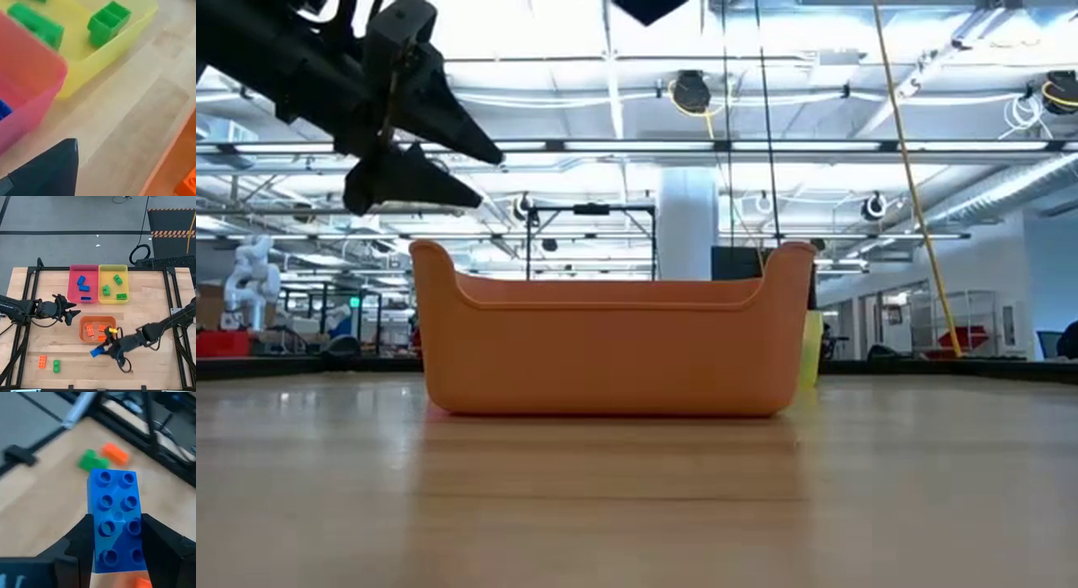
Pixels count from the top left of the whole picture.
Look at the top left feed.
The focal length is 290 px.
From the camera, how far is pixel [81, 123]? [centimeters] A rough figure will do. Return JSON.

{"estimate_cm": 30}

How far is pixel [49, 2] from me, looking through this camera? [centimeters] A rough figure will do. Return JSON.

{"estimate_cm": 41}

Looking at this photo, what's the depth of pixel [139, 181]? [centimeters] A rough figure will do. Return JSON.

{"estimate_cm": 28}

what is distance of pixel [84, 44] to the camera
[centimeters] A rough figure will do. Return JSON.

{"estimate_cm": 38}

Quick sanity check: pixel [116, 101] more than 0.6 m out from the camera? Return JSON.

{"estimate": false}

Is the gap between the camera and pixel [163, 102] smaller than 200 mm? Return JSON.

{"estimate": false}

